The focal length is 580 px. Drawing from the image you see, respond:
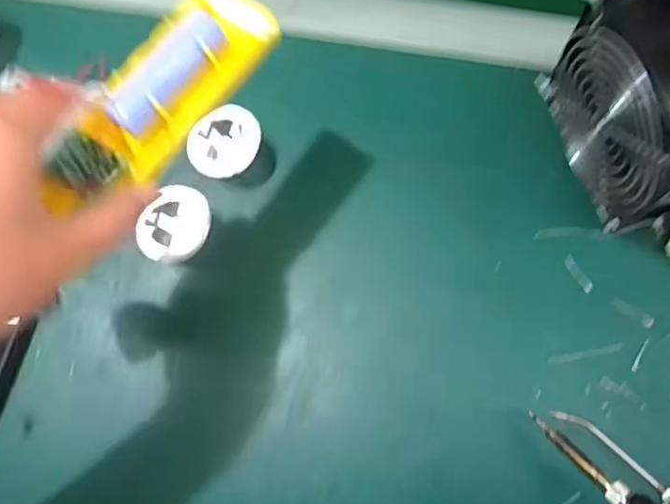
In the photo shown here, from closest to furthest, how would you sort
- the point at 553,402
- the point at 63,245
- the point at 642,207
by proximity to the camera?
the point at 63,245
the point at 642,207
the point at 553,402

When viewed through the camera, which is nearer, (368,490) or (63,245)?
(63,245)

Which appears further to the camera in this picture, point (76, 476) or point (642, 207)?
point (76, 476)

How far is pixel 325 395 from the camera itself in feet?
1.260

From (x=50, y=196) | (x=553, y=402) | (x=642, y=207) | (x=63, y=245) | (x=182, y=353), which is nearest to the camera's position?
(x=63, y=245)

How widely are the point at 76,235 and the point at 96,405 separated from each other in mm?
182

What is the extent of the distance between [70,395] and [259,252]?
0.495 feet

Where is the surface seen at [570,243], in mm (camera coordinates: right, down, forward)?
(164, -6, 387)

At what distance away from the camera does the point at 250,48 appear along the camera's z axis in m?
0.303

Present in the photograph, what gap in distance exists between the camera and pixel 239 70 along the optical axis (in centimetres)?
30.4

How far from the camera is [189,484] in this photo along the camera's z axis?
379mm

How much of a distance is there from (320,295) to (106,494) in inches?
7.05

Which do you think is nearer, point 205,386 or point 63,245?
point 63,245

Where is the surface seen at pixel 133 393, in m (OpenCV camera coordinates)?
(-0.128, 0.093, 0.399)

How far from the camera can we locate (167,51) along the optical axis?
0.289 metres

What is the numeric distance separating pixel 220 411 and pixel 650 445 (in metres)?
0.280

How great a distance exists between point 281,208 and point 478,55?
0.200 m

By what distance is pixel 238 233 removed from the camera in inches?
16.48

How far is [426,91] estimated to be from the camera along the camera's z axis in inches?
18.86

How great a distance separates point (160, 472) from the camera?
0.382 meters

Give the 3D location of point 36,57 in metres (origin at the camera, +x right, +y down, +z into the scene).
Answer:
(-0.218, -0.143, 0.477)

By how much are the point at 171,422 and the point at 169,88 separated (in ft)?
0.703

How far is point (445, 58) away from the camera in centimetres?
46.5
